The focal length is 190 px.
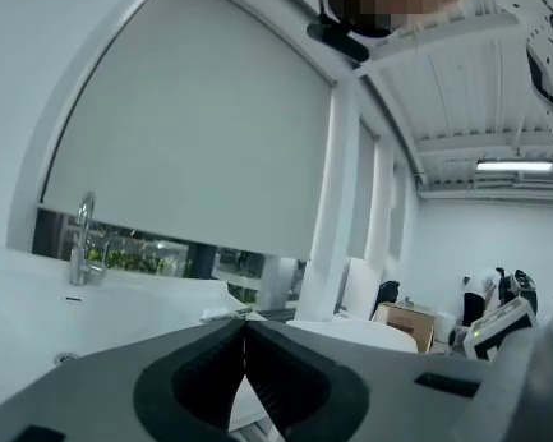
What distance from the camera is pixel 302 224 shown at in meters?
1.303

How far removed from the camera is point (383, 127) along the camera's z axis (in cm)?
203.4

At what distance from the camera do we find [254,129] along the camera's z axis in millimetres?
999

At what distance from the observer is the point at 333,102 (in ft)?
5.013

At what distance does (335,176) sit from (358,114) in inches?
27.06

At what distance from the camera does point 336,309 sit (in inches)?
77.03

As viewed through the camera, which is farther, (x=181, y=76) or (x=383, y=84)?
(x=383, y=84)

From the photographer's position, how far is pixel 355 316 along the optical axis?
1.996 meters

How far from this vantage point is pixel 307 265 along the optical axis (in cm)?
140.3

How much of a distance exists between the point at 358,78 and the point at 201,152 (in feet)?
5.624

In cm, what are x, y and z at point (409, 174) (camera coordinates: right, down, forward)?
(211.4, -72.6, 281.0)

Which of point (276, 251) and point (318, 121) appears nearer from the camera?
point (276, 251)

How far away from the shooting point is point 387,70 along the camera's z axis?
1.555 meters

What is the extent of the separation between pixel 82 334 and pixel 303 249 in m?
1.234

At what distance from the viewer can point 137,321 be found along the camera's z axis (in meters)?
0.396

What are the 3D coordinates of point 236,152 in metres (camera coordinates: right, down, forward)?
(-0.193, -0.348, 0.930)

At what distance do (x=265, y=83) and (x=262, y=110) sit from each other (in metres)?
0.196

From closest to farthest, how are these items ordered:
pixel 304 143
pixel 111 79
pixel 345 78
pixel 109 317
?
pixel 109 317, pixel 111 79, pixel 304 143, pixel 345 78

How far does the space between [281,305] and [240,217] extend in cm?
104.0

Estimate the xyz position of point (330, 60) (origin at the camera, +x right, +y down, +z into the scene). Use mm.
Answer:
(490, -1309, 1337)

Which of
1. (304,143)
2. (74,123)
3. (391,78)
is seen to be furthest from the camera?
(391,78)

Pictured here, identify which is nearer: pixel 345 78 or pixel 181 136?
pixel 181 136

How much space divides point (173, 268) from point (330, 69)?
6.386ft
